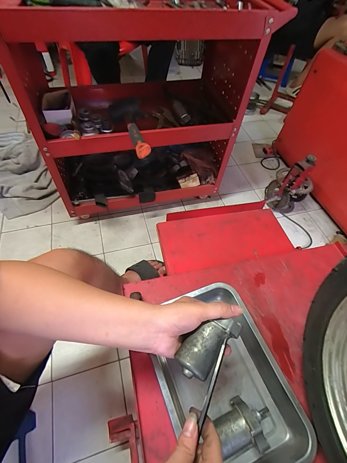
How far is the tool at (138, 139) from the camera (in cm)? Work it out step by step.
Edges: (131, 122), (144, 158)
Actual size across the line of sight ~ 11.5 cm
Size in the image = sqrt((144 - 131)**2 + (158 - 122)**2) = 38 px
Focal length ~ 230 px
Depth = focal length * actual size / size in the image = 230 * 11.5 / 38 = 69.6 cm
